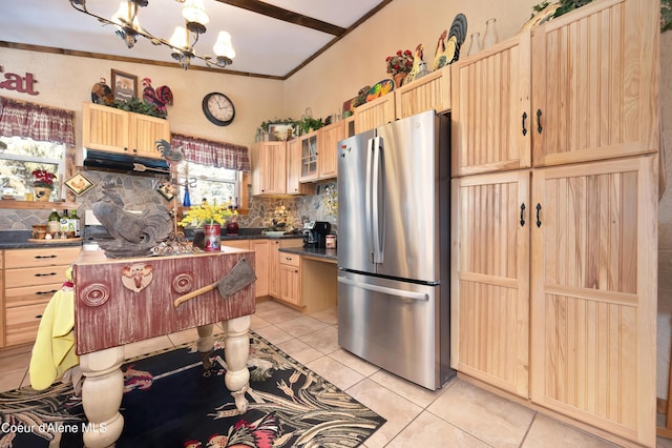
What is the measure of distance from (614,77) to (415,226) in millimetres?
1233

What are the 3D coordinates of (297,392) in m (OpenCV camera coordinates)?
(-0.26, 1.14, 1.79)

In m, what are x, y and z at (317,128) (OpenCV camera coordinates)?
(-0.26, -1.34, 3.71)

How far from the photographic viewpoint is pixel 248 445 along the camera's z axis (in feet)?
4.41

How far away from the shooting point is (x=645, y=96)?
48.5 inches

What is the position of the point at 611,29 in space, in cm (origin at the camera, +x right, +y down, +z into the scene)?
(136, -96, 130)

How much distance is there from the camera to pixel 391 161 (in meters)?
1.98

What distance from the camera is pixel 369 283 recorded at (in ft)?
6.97

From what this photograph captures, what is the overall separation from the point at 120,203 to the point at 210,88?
138 inches

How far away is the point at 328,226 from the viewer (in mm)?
3609

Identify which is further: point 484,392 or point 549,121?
point 484,392

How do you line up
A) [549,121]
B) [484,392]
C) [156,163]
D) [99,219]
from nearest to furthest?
[99,219] < [549,121] < [484,392] < [156,163]

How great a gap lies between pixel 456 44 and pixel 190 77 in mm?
3647

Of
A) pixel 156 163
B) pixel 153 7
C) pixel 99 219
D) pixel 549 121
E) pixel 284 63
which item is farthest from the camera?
pixel 284 63

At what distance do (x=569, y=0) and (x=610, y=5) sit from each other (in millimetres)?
270

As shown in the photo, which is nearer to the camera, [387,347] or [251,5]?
[387,347]

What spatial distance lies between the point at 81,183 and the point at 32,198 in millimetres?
428

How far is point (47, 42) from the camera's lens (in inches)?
114

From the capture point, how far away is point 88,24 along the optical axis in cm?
273

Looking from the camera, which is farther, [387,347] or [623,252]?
[387,347]

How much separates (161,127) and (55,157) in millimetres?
1143

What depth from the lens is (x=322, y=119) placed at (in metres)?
4.06

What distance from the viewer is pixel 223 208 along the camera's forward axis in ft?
5.17
